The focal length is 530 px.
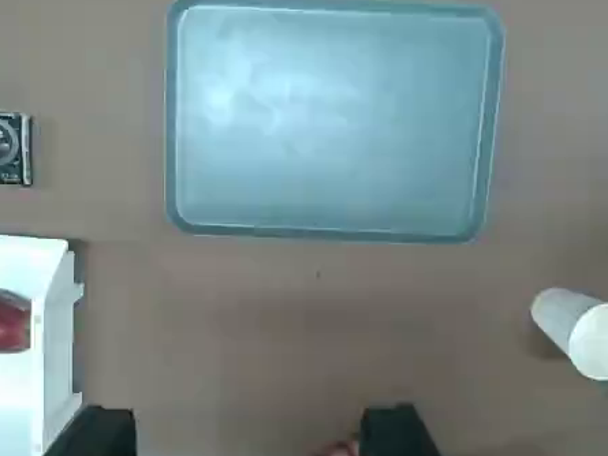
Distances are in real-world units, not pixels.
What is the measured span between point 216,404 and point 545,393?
1.288ft

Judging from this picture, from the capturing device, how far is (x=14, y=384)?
59.8 centimetres

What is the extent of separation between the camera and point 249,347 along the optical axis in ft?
1.985

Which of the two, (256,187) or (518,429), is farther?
(518,429)

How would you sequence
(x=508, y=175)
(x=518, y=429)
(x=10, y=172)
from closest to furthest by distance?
(x=10, y=172) → (x=508, y=175) → (x=518, y=429)

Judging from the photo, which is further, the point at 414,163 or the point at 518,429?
the point at 518,429

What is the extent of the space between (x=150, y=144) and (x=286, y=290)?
21.8 centimetres

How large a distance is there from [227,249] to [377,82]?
0.794 feet

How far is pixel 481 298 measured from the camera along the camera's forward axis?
0.609 meters

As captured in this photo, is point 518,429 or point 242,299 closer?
point 242,299

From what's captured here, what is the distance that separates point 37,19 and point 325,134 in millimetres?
322

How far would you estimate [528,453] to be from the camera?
0.641 m

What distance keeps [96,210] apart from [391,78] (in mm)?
350

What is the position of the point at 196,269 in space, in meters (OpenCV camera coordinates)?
(-0.122, 0.047, 0.589)

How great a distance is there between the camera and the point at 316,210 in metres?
0.586

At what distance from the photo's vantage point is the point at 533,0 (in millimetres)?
565

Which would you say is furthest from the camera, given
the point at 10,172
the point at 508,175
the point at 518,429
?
the point at 518,429

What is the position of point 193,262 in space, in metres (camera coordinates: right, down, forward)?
(-0.124, 0.039, 0.588)

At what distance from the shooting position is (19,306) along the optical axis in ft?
1.793

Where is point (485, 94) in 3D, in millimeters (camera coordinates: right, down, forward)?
(193, -142, 575)

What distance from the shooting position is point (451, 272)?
603 mm

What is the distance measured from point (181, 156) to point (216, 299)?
0.539 feet

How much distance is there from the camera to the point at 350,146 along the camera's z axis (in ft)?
1.895
